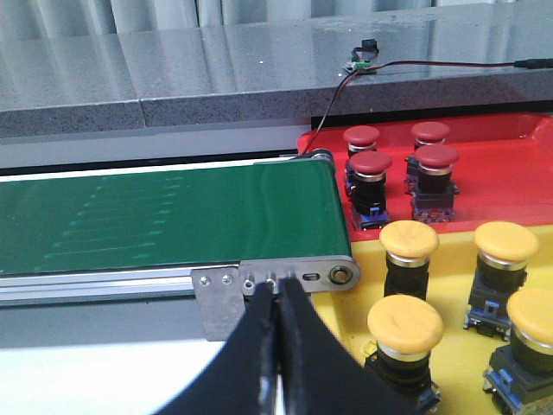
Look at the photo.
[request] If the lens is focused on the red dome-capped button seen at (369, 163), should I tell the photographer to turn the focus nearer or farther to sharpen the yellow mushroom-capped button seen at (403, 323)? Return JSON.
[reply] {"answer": "nearer"}
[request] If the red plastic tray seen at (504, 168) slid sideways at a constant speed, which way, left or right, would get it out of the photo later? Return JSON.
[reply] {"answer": "left"}
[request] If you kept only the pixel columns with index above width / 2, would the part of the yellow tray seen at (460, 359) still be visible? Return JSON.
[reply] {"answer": "yes"}
